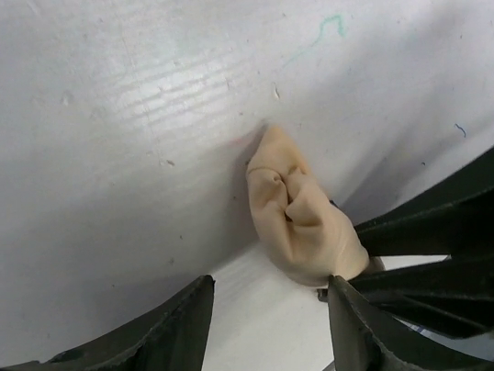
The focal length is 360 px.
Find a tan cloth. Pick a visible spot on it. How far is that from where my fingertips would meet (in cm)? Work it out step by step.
Where the fingertips would meet: pixel (271, 280), depth ≈ 14.8 cm
Tan cloth: pixel (308, 239), depth ≈ 13.4 cm
Forward = object depth − fingertip depth = 13.4 − 14.8 = -1.4 cm
Right of the fingertips ≈ 1.5 cm
Down from the fingertips ≈ -1.8 cm
Distance = √(forward² + right² + down²) = √((-1.4)² + 1.5² + (-1.8)²) = 2.7 cm
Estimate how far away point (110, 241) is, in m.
0.12
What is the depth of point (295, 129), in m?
0.15
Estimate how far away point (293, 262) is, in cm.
13.3
